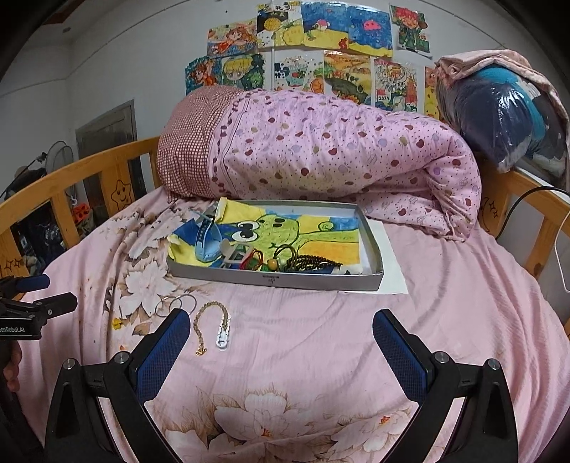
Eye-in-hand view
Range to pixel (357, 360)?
Roughly 21.4 centimeters.
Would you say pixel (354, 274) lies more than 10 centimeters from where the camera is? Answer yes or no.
Yes.
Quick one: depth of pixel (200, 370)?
Roughly 20.6 centimeters.
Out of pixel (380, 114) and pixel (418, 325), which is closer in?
Pixel (418, 325).
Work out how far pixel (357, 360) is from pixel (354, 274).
Roughly 12.0 centimeters.
